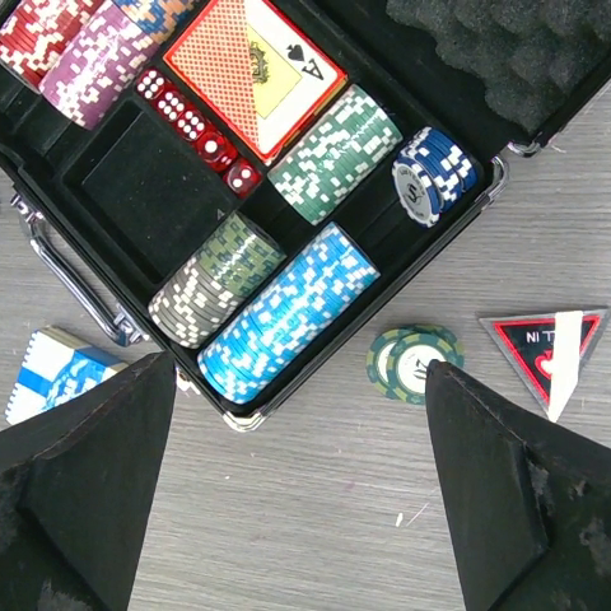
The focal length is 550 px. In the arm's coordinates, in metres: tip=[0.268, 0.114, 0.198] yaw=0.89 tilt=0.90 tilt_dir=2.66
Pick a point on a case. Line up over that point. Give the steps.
Case: at (481, 69)
Spot straight below the gripper: (377, 335)
Error right in the picture ≈ 0.056 m
Error up in the picture ≈ 0.130 m
Picture right, in the arm's axes = (cos(yaw), sin(yaw)) = (cos(0.89), sin(0.89)) = (0.629, 0.777)
Picture up, in the arm's axes = (-sin(yaw), cos(yaw)) = (-0.777, 0.629)
Move = error right × picture right + error up × picture up = 0.056 × (0.629, 0.777) + 0.130 × (-0.777, 0.629) = (-0.066, 0.125) m
New position = tip + move = (0.268, 0.114) + (-0.066, 0.125) = (0.202, 0.239) m
Distance to move = √((-0.066)² + 0.125²) = 0.141 m
Lined up to begin with (within 0.02 m)? 0.141 ≥ 0.02, so no
